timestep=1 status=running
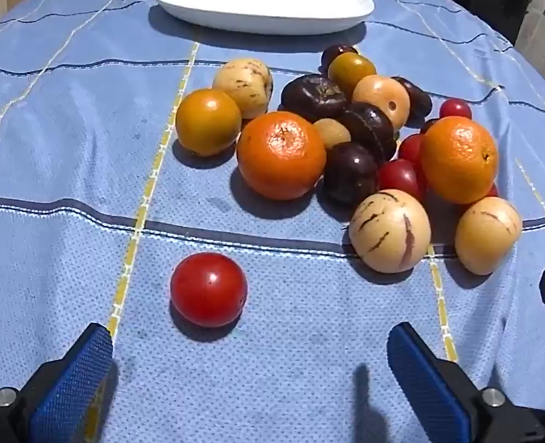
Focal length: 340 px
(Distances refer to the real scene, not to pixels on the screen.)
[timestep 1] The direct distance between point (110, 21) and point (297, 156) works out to 33.6 centimetres.
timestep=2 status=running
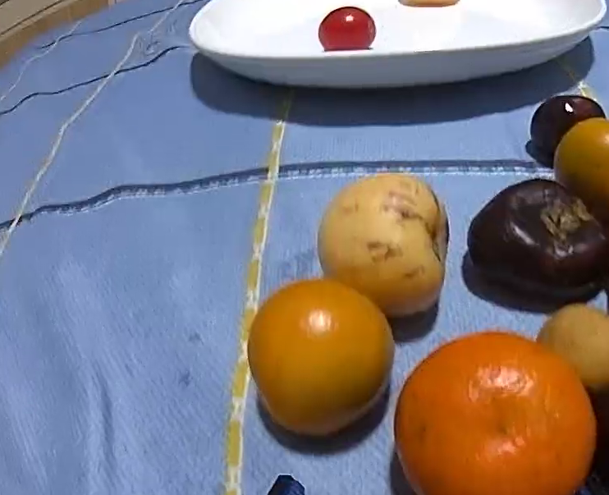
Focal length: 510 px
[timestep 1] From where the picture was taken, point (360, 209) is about 15.7 centimetres away.
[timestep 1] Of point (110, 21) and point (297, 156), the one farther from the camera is point (110, 21).
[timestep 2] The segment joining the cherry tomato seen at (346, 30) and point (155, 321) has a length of 17.9 centimetres.
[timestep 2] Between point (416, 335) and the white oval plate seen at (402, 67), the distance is 12.5 centimetres.
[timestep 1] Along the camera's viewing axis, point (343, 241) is 17.1 centimetres out.
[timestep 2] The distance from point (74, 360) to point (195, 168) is 10.4 centimetres.
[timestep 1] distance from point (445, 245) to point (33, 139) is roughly 28.2 centimetres
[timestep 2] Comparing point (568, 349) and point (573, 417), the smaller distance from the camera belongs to point (573, 417).
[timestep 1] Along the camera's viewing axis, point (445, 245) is 17.7 centimetres out.
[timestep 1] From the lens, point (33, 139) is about 19.2 centimetres away.
